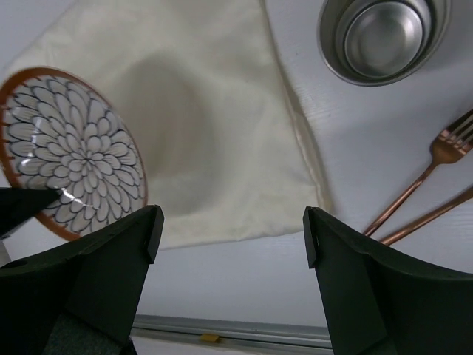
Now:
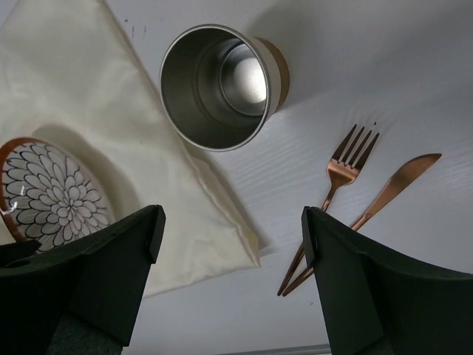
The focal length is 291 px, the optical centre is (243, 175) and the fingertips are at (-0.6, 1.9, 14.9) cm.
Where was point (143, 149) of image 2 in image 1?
[246, 89]
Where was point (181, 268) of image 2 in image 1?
[235, 221]
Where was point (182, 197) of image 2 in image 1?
[269, 145]
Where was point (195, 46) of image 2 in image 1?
out of view
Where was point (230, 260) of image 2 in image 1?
[297, 220]
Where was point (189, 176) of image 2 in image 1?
[286, 123]
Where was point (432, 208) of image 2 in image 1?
out of view
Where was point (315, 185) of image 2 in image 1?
[413, 158]
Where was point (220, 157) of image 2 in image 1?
[320, 114]
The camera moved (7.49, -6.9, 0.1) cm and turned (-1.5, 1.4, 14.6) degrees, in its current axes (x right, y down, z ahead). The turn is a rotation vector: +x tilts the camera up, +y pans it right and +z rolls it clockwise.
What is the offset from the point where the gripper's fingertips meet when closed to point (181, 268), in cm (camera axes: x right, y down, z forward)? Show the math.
In image 1: (235, 221)
Lens distortion: small
Without the rotation = (235, 221) rotated by (1.5, -1.4, -14.6) degrees = (239, 215)
Parallax in x = 239 - 181 = 58 px
Pixels from centre = 239 - 243 = -4 px
Depth = (focal length * move right - pixels from centre * move ahead) / parallax = (291 * 7.49 - (-4) * 0.1) / 58 = (2179.59 - (-0.4)) / 58 = 2179.99 / 58 = 37.6 cm
Right of the camera = (x - centre x) * depth / focal length = (181 - 243) * 37.6 / 291 = -8.0 cm
Down from the camera = (y - centre y) * depth / focal length = (268 - 175) * 37.6 / 291 = 12.0 cm
Offset = (right, down, depth) - fingertips = (-8.0, 12.0, 37.6) - (-0.6, 1.9, 14.9) = (-7.4, 10.1, 22.7) cm
Between the fingers? no
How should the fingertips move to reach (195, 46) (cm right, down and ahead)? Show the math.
In image 1: out of view, so can't triangulate
Depth ≈ 19.5 cm
Right of the camera = (x - centre x) * depth / focal length = (195 - 243) * 19.5 / 291 = -3.2 cm
Down from the camera = (y - centre y) * depth / focal length = (46 - 175) * 19.5 / 291 = -8.6 cm
Offset = (right, down, depth) - fingertips = (-3.2, -8.6, 19.5) - (-0.6, 1.9, 14.9) = (-2.6, -10.5, 4.6) cm
Between the fingers? no
